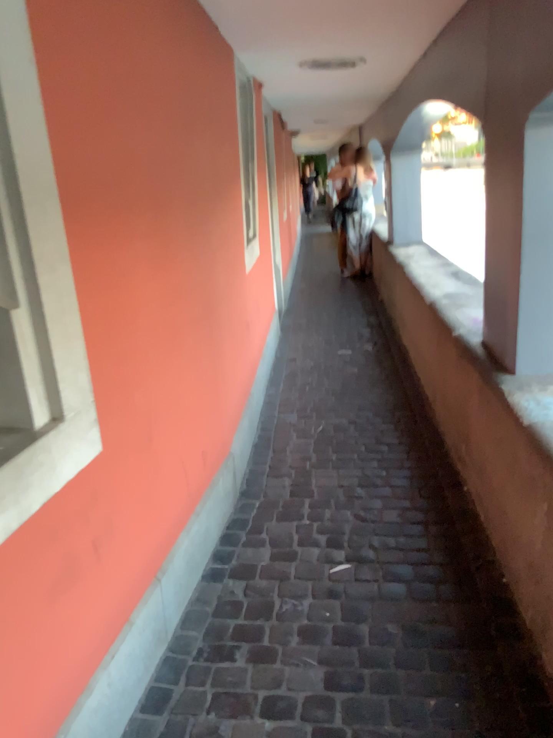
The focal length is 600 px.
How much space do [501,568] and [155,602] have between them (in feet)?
3.61

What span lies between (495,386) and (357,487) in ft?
2.76

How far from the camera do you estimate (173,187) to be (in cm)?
194

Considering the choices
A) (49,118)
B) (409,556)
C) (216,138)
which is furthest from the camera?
(216,138)

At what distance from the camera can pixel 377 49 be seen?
315cm

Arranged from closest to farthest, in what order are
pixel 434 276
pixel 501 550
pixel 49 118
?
pixel 49 118
pixel 501 550
pixel 434 276

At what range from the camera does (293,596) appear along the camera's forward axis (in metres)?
2.01

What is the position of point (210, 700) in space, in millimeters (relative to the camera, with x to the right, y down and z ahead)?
(-176, 918, 1634)

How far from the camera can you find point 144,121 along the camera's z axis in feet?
5.59

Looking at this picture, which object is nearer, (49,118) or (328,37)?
(49,118)

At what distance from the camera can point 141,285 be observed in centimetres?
173

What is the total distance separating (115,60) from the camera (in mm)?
1513

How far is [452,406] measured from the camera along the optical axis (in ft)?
9.06

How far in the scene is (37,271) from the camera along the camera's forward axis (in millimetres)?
1236

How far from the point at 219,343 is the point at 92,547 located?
3.99 feet

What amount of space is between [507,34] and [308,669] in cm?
203

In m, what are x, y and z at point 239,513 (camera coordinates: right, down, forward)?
(-0.15, 0.64, 2.53)

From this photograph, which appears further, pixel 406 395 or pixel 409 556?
pixel 406 395

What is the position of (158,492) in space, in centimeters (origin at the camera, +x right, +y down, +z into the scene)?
(-36, 40, 185)

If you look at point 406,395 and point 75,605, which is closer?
point 75,605

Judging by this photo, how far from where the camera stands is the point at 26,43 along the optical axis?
1.17 meters

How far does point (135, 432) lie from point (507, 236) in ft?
4.58

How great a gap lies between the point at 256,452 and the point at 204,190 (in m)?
1.36
